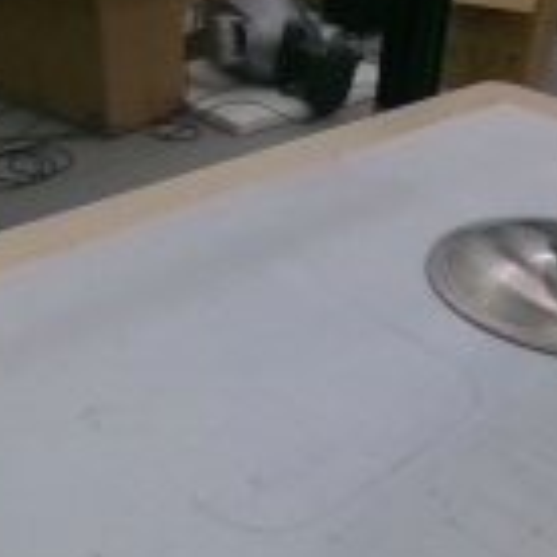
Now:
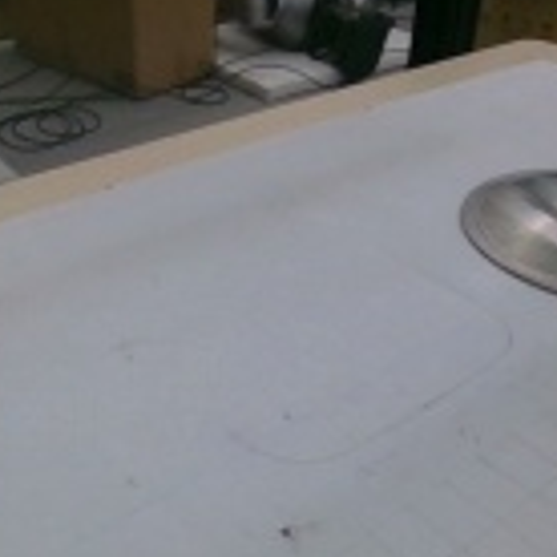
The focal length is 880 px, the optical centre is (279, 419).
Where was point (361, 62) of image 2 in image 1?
[330, 95]
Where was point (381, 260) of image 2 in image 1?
[348, 315]
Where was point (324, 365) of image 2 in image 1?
[292, 427]
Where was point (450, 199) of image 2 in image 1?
[416, 250]
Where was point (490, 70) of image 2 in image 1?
[455, 114]
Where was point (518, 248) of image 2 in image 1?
[485, 299]
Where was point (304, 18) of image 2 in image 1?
[273, 54]
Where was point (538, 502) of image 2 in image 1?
out of view
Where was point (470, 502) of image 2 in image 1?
out of view
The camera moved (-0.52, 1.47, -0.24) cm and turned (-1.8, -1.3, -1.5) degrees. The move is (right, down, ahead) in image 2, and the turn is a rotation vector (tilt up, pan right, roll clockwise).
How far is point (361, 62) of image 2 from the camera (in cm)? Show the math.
In image 1: (330, 95)
Lens distortion: small
Without the rotation = (330, 95) rotated by (1.8, 1.3, 1.5) degrees = (360, 64)
Disparity in y = 64 - 62 = 2 px, too small to triangulate
Depth by eye ≈ 237.5 cm
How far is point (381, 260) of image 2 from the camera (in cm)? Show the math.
In image 1: (348, 315)
Lens distortion: small
Without the rotation = (348, 315) rotated by (1.8, 1.3, 1.5) degrees = (372, 289)
Disparity in y = 289 - 260 = 29 px
Pixels from centre = 289 - 419 = -130 px
Depth = (focal length * move down - pixels from centre * move ahead) / disparity = (880 * 1.47 - (-130) * (-0.24)) / 29 = (1293.6 - 31.2) / 29 = 1262.4 / 29 = 43.5 cm
